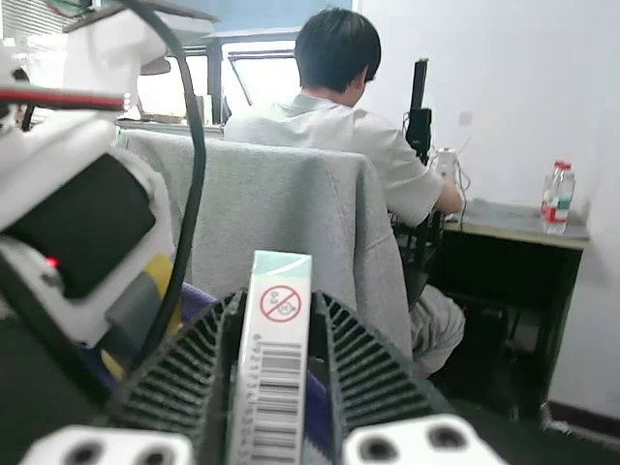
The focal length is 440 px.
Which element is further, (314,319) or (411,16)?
(411,16)

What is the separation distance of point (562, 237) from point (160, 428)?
152.4cm

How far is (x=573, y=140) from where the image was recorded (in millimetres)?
1515

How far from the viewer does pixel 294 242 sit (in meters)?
0.729

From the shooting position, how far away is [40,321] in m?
0.124

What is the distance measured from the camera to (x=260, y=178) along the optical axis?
715mm

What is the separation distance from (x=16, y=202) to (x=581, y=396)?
1830 millimetres

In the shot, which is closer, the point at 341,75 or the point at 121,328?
the point at 121,328

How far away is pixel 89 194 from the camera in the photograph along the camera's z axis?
5.48 inches

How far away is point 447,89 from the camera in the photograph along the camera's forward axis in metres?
1.741

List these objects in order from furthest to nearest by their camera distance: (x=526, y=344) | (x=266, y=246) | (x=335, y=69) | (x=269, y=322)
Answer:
1. (x=526, y=344)
2. (x=335, y=69)
3. (x=266, y=246)
4. (x=269, y=322)

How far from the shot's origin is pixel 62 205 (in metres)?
0.132

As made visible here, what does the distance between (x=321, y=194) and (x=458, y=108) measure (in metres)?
1.257

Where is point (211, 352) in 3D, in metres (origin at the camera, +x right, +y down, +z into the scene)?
(-0.022, 0.029, 0.105)

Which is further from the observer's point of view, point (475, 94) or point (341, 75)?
point (475, 94)

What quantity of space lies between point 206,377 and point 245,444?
0.023 meters

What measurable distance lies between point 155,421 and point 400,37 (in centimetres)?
195.6

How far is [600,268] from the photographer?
1.442 m

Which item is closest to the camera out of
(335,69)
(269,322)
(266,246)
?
(269,322)

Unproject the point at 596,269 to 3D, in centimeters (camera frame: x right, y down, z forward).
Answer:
(96.0, 13.4, 144.9)

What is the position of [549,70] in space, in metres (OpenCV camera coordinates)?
(0.855, -0.553, 1.536)

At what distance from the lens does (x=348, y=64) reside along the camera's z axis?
1039 millimetres

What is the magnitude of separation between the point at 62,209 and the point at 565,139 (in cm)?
173.4
